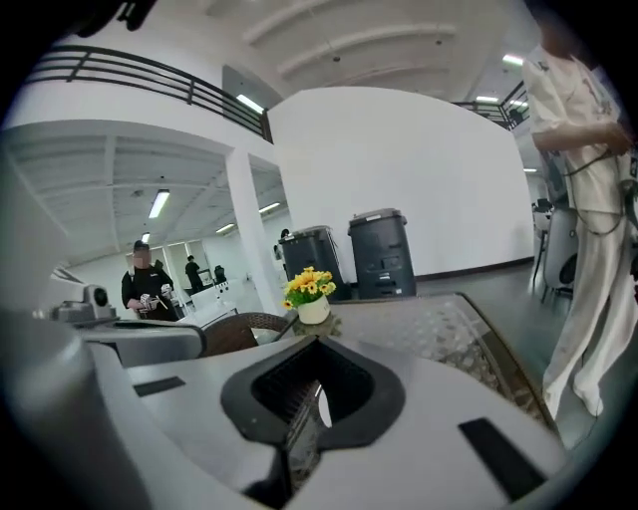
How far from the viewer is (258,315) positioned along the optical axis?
2.254ft

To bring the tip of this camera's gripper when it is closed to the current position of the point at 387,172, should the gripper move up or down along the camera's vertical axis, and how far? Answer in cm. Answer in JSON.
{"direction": "up", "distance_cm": 118.4}

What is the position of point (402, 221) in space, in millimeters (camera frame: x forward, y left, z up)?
(1264, -758, 345)

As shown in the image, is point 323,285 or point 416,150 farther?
point 416,150

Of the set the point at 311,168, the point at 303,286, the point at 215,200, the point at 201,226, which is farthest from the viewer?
the point at 201,226

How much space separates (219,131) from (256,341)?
2282 millimetres

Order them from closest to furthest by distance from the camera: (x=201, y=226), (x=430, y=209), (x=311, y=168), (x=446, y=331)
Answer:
1. (x=446, y=331)
2. (x=430, y=209)
3. (x=311, y=168)
4. (x=201, y=226)

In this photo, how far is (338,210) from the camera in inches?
80.67

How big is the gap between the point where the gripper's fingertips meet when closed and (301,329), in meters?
0.416

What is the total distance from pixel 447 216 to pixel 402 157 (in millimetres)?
959

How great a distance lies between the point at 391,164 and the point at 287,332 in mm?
2172

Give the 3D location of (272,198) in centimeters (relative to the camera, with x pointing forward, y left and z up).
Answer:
(387.2, 128.9, 165.8)

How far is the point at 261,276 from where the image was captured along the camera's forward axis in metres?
1.752

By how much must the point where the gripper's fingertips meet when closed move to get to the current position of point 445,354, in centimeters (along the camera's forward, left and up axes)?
(12.6, -27.3, -14.9)

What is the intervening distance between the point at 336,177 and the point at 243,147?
1.346 meters

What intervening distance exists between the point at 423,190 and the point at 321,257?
156.3 centimetres

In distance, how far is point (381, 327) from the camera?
1.298 ft

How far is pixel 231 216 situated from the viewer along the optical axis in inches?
157.43

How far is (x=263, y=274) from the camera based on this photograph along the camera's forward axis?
1726mm

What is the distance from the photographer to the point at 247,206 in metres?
1.638

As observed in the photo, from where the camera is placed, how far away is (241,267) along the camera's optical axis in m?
4.359

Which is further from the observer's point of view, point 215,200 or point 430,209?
point 215,200

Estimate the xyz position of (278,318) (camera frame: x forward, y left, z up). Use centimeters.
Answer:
(69.5, 20.0, -28.9)

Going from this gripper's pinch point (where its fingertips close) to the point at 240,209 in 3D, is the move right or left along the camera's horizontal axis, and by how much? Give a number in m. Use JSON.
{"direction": "left", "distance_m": 0.937}

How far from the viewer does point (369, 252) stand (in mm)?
1381

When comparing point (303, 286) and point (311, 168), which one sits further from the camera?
point (311, 168)

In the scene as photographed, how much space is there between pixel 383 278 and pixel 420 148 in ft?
5.816
